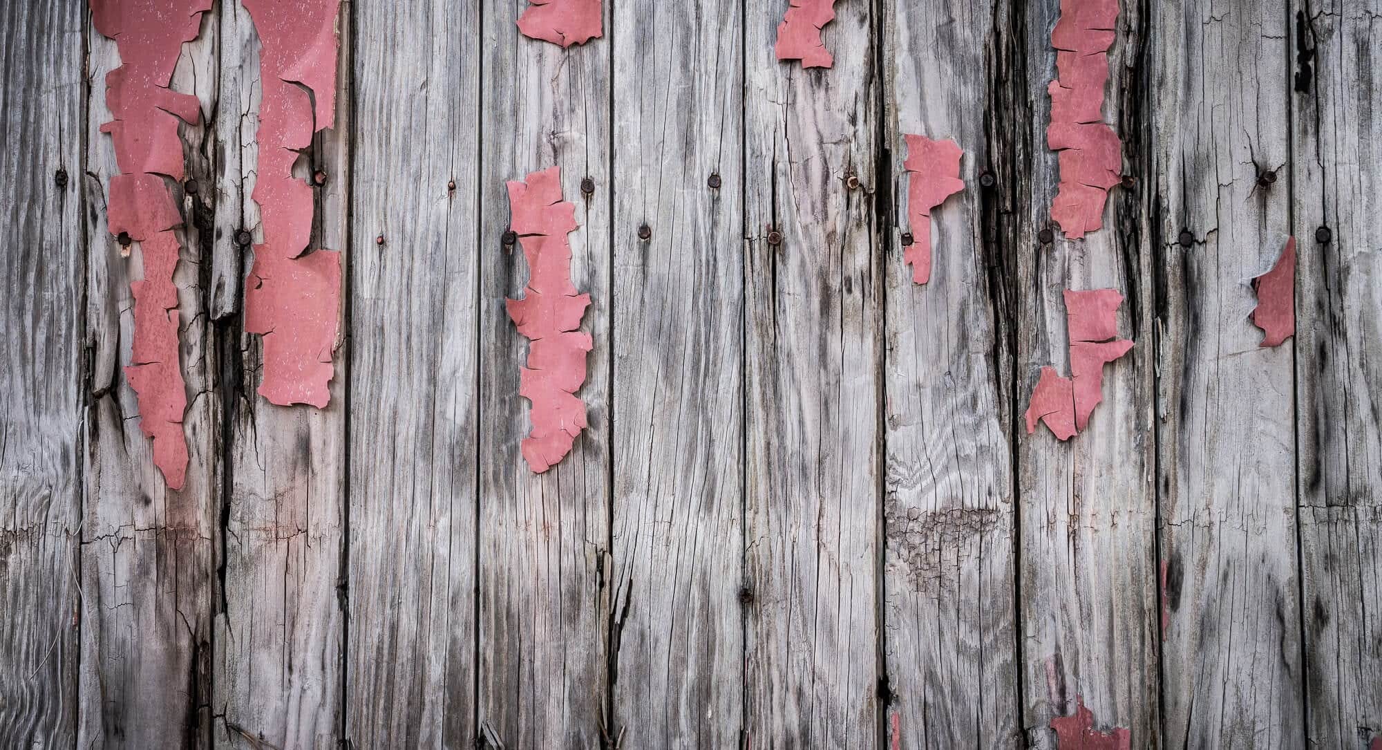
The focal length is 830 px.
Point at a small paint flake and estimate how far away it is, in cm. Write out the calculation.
Position in the image: (548, 320)
Endpoints: (543, 171), (554, 464)
Size in the image = sqrt((554 - 543)**2 + (464 - 171)**2) = 293 px
Real size ~ 19.5 cm
Depth = focal length * real size / size in the image = 830 * 19.5 / 293 = 55.2 cm
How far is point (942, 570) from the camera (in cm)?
54.6
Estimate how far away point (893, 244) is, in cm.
55.2
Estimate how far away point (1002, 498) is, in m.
0.545
